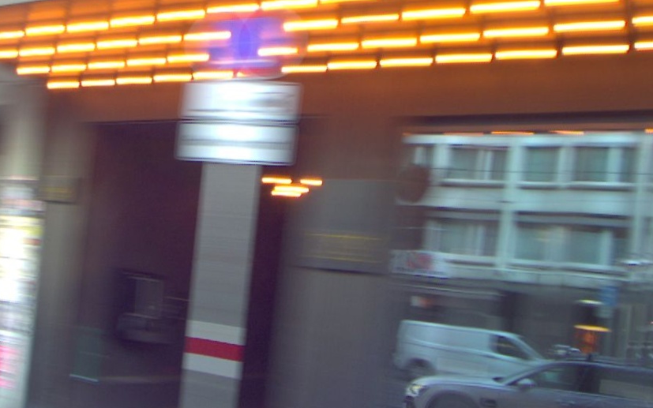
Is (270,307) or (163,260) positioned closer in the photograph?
(163,260)

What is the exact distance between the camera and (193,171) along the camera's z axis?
959cm

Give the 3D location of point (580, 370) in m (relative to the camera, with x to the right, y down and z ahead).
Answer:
(3.22, 2.08, 10.50)

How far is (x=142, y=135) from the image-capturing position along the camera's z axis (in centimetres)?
803

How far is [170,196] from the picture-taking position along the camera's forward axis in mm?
9345

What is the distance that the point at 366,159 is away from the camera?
255 inches

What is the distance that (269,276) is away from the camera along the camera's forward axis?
12.0 m

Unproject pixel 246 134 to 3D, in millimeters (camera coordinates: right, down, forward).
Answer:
(-476, -394, 4706)

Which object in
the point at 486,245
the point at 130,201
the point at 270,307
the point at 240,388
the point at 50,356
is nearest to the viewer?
the point at 486,245

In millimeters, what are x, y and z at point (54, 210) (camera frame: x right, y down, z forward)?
(-2725, 35, 7628)

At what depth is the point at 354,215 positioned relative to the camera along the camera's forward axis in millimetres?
6436

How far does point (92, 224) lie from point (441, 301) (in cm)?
354

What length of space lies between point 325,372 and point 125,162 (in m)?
3.55

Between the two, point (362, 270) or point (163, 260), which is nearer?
point (362, 270)

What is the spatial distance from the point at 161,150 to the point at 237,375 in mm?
3697

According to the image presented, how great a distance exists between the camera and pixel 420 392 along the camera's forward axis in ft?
21.5

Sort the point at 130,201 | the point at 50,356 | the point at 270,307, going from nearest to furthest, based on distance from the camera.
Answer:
the point at 50,356
the point at 130,201
the point at 270,307

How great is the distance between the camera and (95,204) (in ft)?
25.5

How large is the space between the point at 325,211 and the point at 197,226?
3722 millimetres

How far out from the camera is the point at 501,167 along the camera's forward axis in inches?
259

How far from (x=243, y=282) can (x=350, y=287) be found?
5.00 m

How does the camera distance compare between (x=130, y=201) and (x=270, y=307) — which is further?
(x=270, y=307)

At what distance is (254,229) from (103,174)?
3.85 meters
